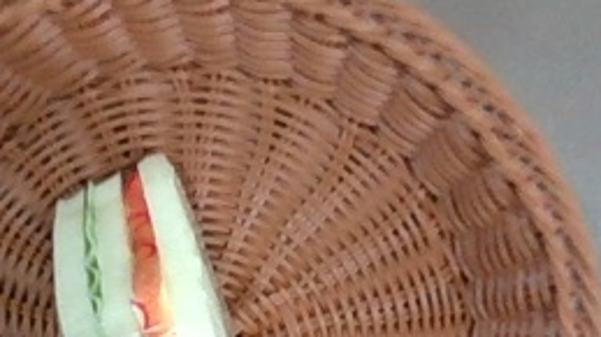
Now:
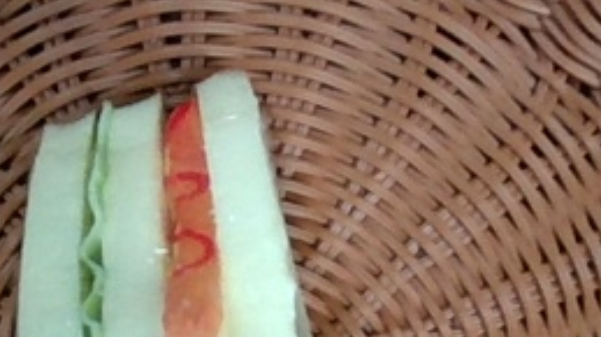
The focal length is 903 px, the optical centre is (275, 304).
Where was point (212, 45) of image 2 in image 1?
[146, 140]
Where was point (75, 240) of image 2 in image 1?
[82, 258]
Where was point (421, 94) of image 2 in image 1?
[271, 147]
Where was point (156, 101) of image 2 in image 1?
[118, 177]
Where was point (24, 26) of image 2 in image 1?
[38, 148]
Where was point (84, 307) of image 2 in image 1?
[91, 291]
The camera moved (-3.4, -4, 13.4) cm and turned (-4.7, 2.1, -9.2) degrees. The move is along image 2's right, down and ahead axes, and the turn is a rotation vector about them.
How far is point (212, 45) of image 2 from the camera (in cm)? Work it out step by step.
Same point in image 1: (146, 140)
Lens distortion: small
Without the rotation = (146, 140) rotated by (4.7, -2.1, 9.2) degrees = (144, 39)
Parallax in x = 144 - 212 = -68 px
Pixels from centre = 144 - 275 = -131 px
Depth = (focal length * move right - pixels from centre * move ahead) / parallax = (903 * (-3.4) - (-131) * 13.4) / (-68) = (-3070.2 - (-1755.4)) / (-68) = -1314.8 / (-68) = 19.3 cm
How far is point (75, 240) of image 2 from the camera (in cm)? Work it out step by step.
Same point in image 1: (82, 258)
Lens distortion: small
Without the rotation = (82, 258) rotated by (4.7, -2.1, 9.2) degrees = (61, 149)
Parallax in y = 149 - 240 = -91 px
Pixels from centre = 149 - 304 = -155 px
Depth = (focal length * move down - pixels from centre * move ahead) / parallax = (903 * (-4) - (-155) * 13.4) / (-91) = (-3612 - (-2077)) / (-91) = -1535 / (-91) = 16.9 cm
